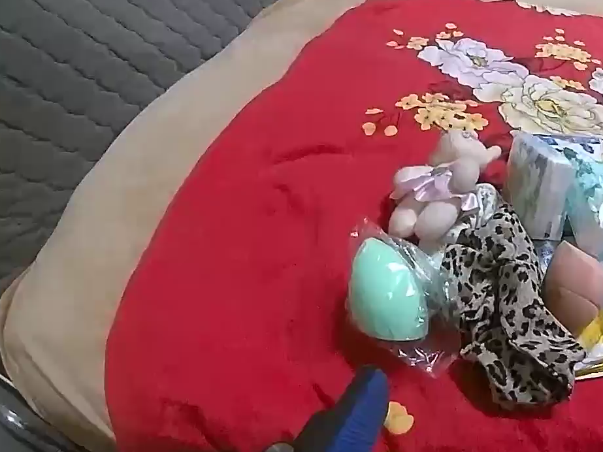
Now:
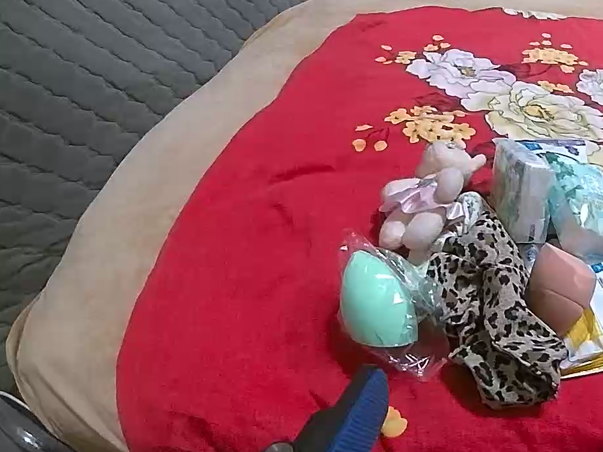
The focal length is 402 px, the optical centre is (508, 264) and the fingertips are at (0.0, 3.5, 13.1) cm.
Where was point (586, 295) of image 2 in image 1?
[602, 296]
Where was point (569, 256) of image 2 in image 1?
[586, 255]
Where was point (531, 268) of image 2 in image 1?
[546, 265]
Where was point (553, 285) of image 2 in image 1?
[571, 284]
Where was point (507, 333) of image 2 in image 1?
[524, 331]
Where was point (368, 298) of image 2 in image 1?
[380, 287]
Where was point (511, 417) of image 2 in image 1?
[523, 417]
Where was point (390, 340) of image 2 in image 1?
[401, 333]
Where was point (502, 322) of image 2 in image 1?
[520, 320]
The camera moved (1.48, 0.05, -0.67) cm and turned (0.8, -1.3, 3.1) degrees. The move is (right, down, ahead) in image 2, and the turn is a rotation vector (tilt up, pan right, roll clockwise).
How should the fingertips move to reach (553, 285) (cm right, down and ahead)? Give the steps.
Same point in image 1: (571, 284)
Lens distortion: small
Without the rotation = (571, 284) rotated by (-0.8, 1.3, -3.1) degrees = (582, 286)
Parallax in x = 582 - 553 = 29 px
Pixels from centre = 582 - 508 = 74 px
Depth = (focal length * move right - pixels from centre * move ahead) / parallax = (402 * 1.48 - 74 * (-0.67)) / 29 = (594.96 - (-49.58)) / 29 = 644.54 / 29 = 22.2 cm
Right of the camera = (x - centre x) * depth / focal length = (553 - 508) * 22.2 / 402 = 2.5 cm
Down from the camera = (y - centre y) * depth / focal length = (285 - 264) * 22.2 / 402 = 1.2 cm
Offset = (right, down, depth) - fingertips = (2.5, 1.2, 22.2) - (0.0, 3.5, 13.1) = (2.5, -2.3, 9.1) cm
Between the fingers? no
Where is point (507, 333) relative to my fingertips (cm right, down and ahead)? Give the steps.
Same point in image 1: (524, 331)
Lens distortion: small
Without the rotation = (524, 331) rotated by (-0.8, 1.3, -3.1) degrees = (537, 336)
Parallax in x = 537 - 507 = 30 px
Pixels from centre = 537 - 508 = 29 px
Depth = (focal length * move right - pixels from centre * move ahead) / parallax = (402 * 1.48 - 29 * (-0.67)) / 30 = (594.96 - (-19.43)) / 30 = 614.39 / 30 = 20.5 cm
Right of the camera = (x - centre x) * depth / focal length = (507 - 508) * 20.5 / 402 = -0.1 cm
Down from the camera = (y - centre y) * depth / focal length = (333 - 264) * 20.5 / 402 = 3.5 cm
Offset = (right, down, depth) - fingertips = (-0.1, 3.5, 20.5) - (0.0, 3.5, 13.1) = (-0.1, 0.0, 7.4) cm
Between the fingers? no
